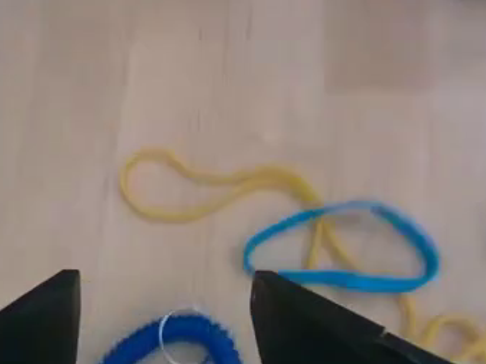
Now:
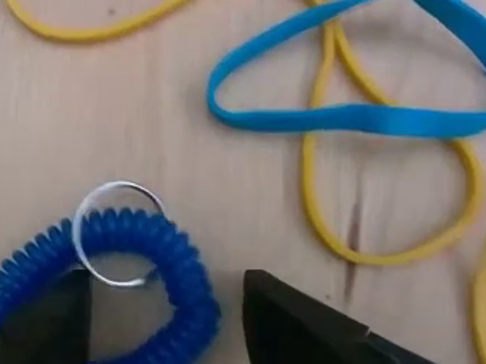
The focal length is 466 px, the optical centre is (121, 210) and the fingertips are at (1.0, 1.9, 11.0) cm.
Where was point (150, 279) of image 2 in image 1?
[204, 363]
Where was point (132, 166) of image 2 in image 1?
[195, 296]
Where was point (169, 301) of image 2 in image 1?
out of view
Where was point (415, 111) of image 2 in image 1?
[373, 276]
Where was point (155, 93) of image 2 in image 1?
[209, 254]
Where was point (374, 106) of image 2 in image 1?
[350, 272]
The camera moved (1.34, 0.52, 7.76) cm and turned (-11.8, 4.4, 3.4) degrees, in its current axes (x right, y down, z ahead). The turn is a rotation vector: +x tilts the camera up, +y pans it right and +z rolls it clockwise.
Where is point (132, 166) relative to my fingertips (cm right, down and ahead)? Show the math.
Match in image 1: (195, 296)
Lens distortion: small
Without the rotation = (195, 296) rotated by (11.8, -4.4, -3.4) degrees = (160, 195)
Parallax in y = 195 - 166 = 29 px
Pixels from centre = 195 - 210 = -15 px
Depth = (focal length × move down - pixels from centre × move ahead) / parallax = (466 × 0.52 - (-15) × 7.76) / 29 = (242.32 - (-116.4)) / 29 = 358.72 / 29 = 12.4 cm
Right of the camera = (x - centre x) × depth / focal length = (132 - 121) × 12.4 / 466 = 0.3 cm
Down from the camera = (y - centre y) × depth / focal length = (166 - 210) × 12.4 / 466 = -1.2 cm
Offset = (right, down, depth) - fingertips = (0.3, -1.2, 12.4) - (1.0, 1.9, 11.0) = (-0.7, -3.1, 1.4) cm
Between the fingers? no
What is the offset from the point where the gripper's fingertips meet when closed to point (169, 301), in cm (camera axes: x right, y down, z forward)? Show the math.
Match in image 1: out of view, so can't triangulate
Depth ≈ 10.9 cm
Right of the camera = (x - centre x) × depth / focal length = (169 - 121) × 10.9 / 466 = 1.1 cm
Down from the camera = (y - centre y) × depth / focal length = (301 - 210) × 10.9 / 466 = 2.1 cm
Offset = (right, down, depth) - fingertips = (1.1, 2.1, 10.9) - (1.0, 1.9, 11.0) = (0.1, 0.2, -0.1) cm
Between the fingers? yes
